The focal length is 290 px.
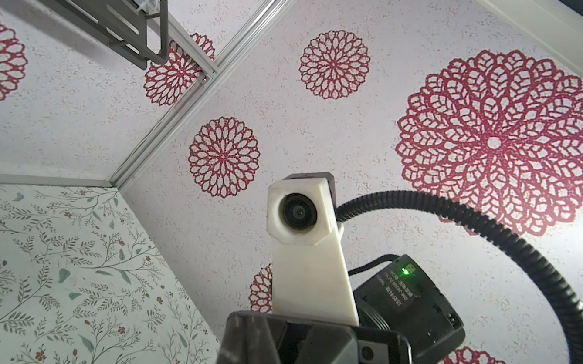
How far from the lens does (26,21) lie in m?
0.368

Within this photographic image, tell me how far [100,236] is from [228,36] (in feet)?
1.801

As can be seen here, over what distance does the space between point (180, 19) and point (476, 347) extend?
0.890 metres

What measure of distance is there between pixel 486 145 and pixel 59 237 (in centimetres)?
88.6

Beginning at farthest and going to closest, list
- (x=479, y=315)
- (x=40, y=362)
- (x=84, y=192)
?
(x=479, y=315) > (x=84, y=192) > (x=40, y=362)

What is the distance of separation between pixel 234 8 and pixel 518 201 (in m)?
0.735

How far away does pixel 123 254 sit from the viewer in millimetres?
616

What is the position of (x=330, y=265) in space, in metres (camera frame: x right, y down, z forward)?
(0.019, 0.042, 0.166)

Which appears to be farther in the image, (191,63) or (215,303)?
(215,303)

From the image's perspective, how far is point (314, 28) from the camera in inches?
29.73

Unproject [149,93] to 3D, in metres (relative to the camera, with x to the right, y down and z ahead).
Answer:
(-0.351, -0.205, 0.667)

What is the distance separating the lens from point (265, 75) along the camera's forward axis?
30.31 inches

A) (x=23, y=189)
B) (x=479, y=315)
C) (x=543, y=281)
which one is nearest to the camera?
(x=543, y=281)

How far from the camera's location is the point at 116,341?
1.538 feet

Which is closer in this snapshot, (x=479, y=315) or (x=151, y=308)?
(x=151, y=308)

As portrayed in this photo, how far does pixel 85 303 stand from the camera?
1.520 feet

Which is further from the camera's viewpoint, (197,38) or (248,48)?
(248,48)

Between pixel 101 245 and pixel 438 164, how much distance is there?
75.4 centimetres

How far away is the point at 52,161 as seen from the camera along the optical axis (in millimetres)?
587

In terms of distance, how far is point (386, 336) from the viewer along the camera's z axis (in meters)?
0.163

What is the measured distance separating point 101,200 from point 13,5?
1.429 ft

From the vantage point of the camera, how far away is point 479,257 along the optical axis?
2.253 feet

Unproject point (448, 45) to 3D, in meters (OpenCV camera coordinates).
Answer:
(0.349, -0.293, 0.709)
